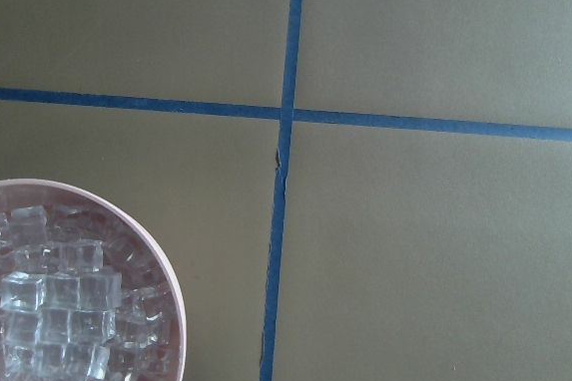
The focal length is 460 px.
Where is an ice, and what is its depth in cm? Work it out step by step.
Position in the image: (22, 288)
Opposite edges: (2, 290), (44, 292)
Apparent size = sqrt((44 - 2)**2 + (292 - 290)**2) = 42 px
Physical size ~ 2.9 cm
Distance = focal length * physical size / apparent size = 460 * 2.9 / 42 = 31.8 cm
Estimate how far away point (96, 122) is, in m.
0.384
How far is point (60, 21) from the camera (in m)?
0.387
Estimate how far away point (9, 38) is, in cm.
38.7
